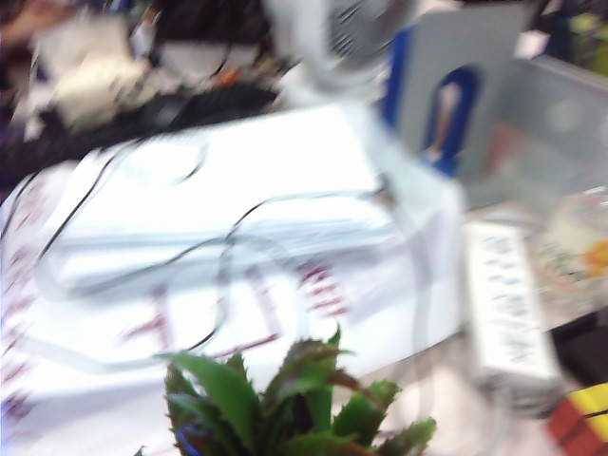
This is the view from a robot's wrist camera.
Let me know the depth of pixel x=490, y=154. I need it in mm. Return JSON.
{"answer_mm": 596}

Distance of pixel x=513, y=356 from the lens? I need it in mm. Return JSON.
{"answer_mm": 345}

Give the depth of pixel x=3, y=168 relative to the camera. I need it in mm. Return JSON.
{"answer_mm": 552}

